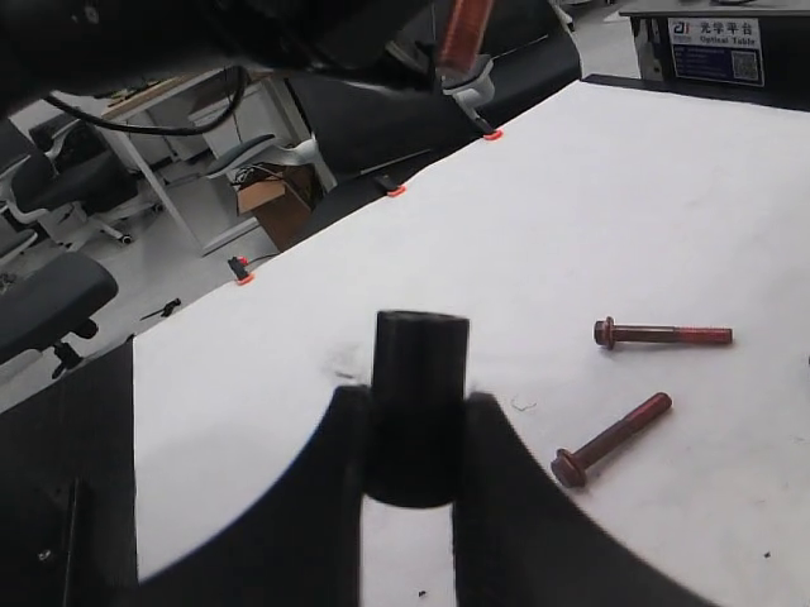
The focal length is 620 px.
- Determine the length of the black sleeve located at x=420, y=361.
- about 34 mm
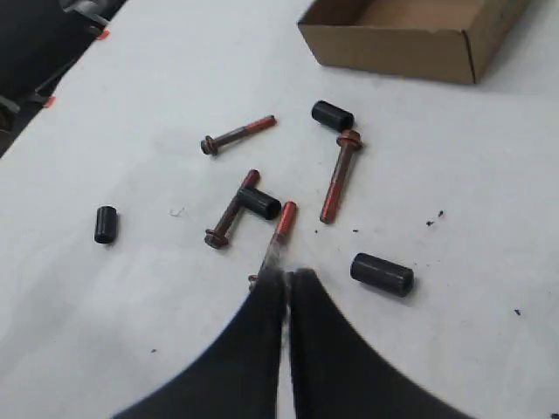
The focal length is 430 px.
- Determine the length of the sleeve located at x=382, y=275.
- about 38 mm
